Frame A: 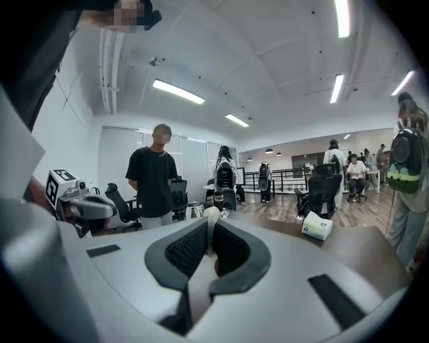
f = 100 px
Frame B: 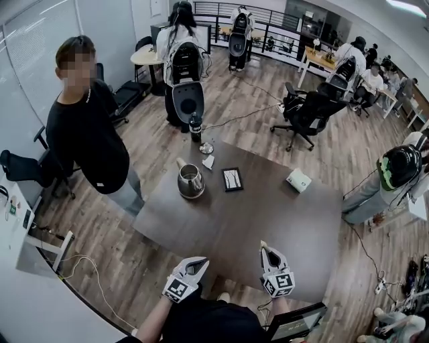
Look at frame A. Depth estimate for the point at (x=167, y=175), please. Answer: 0.98 meters
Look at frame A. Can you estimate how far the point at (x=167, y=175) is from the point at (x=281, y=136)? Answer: 4.60 meters
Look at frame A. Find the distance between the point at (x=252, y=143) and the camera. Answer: 4.80 meters
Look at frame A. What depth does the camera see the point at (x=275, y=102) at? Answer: 3.09 meters
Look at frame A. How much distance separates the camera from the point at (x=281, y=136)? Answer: 3.73 meters
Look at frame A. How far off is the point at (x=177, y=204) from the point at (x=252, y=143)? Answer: 4.31 meters
